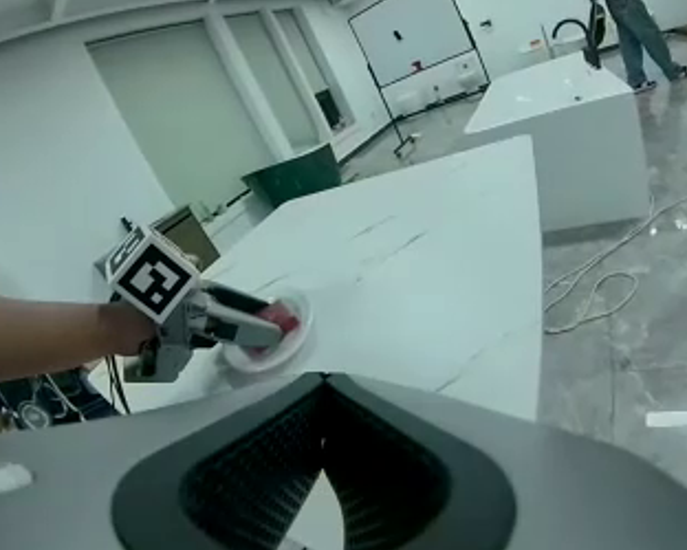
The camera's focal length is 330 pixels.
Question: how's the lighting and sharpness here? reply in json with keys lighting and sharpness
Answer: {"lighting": "bright indoor light with a cool tint", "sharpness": "a bit soft and blurry"}

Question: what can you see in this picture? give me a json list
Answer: ["white table", "plate", "red item", "hand-held gripper", "marker cube", "arm", "whiteboard", "person's legs", "cable", "windows"]

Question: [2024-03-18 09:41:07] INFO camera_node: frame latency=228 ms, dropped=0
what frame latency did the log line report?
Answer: the frame latency was 228 ms.

Question: Does the gap between the lens and the spot at (x=181, y=97) exceed 1.4 meters? Write 1 for yes and 0 for no.
Answer: 1

Question: What's the distance from my viewpoint to the plate seen at (x=291, y=346)?
Answer: Approx. 0.37 meters

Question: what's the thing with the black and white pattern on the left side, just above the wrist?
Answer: it's a white cube with black square marker patterns on its faces.

